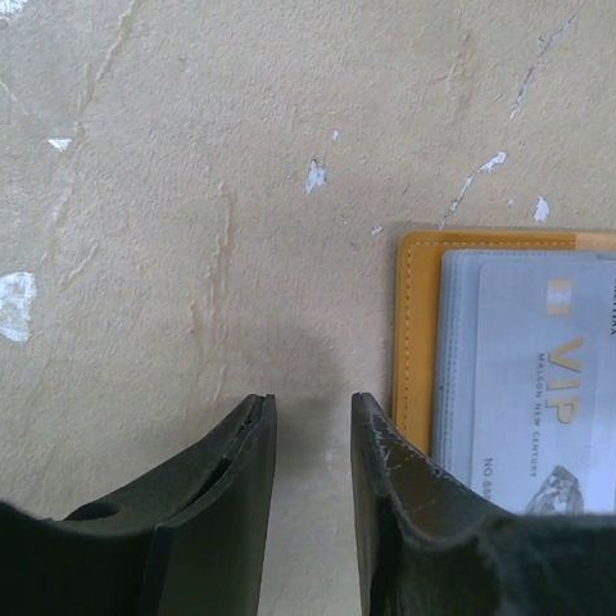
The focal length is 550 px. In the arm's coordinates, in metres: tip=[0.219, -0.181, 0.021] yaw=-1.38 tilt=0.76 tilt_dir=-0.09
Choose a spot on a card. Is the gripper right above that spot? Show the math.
Card: pixel (553, 324)
Spot straight below the gripper: (303, 396)
Error right in the image ≈ 0.072 m
Error up in the image ≈ 0.021 m
Image right, in the arm's axes = (cos(yaw), sin(yaw)) = (cos(-1.38), sin(-1.38)) = (0.190, -0.982)
Image up, in the arm's axes = (-sin(yaw), cos(yaw)) = (0.982, 0.190)
Move = error right × image right + error up × image up = 0.072 × (0.190, -0.982) + 0.021 × (0.982, 0.190) = (0.034, -0.067) m
Goal = tip + move = (0.219, -0.181) + (0.034, -0.067) = (0.253, -0.248) m
Distance to move = √(0.034² + (-0.067)²) = 0.075 m
Lined up (within 0.02 m)? 0.075 ≥ 0.02, so no
